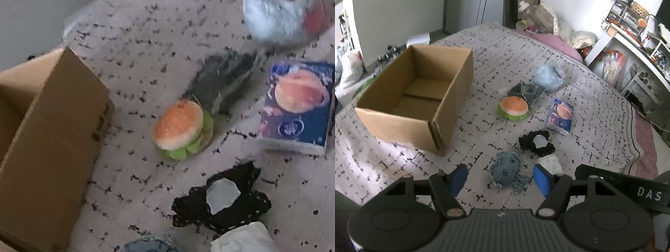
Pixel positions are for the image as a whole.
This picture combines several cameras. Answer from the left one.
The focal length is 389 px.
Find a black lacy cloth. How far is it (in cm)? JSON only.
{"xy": [220, 202], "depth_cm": 26.3}
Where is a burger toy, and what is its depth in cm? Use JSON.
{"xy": [181, 129], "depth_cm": 30.5}
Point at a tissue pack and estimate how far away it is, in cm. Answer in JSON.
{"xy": [298, 105], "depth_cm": 27.4}
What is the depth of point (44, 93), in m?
0.311
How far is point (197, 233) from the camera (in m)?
0.280
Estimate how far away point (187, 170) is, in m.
0.316
